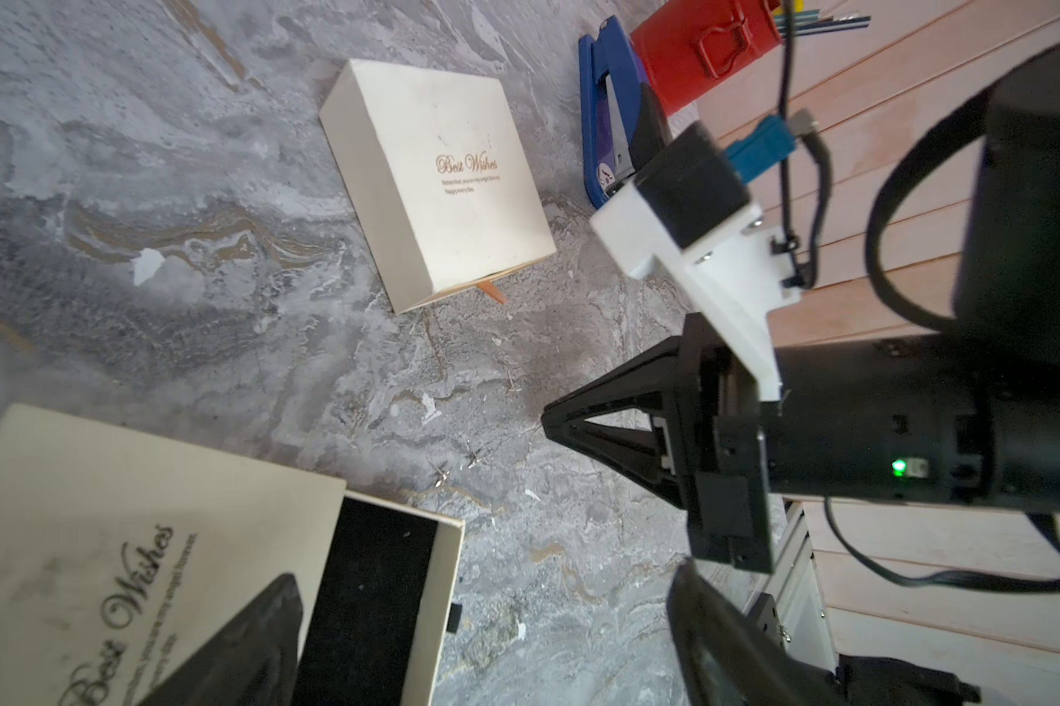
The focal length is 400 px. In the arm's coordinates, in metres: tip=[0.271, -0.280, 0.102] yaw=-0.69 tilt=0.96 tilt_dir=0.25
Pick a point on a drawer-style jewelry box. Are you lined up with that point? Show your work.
Drawer-style jewelry box: pixel (112, 519)
Spot straight below the gripper: (357, 544)
Gap right in the picture ≈ -0.070 m
Gap up in the picture ≈ 0.015 m
Picture right, in the arm's axes = (cos(yaw), sin(yaw)) = (cos(-0.69), sin(-0.69)) = (0.771, -0.637)
Picture up, in the arm's axes = (-sin(yaw), cos(yaw)) = (0.637, 0.771)
Move = gap right · picture right + gap up · picture up = -0.070 · (0.771, -0.637) + 0.015 · (0.637, 0.771) = (-0.044, 0.056) m
New position = tip + move = (0.271, -0.280) + (-0.044, 0.056) = (0.227, -0.224) m
Distance to move = √((-0.044)² + 0.056²) = 0.071 m
Lined up (within 0.02 m)? 0.071 ≥ 0.02, so no
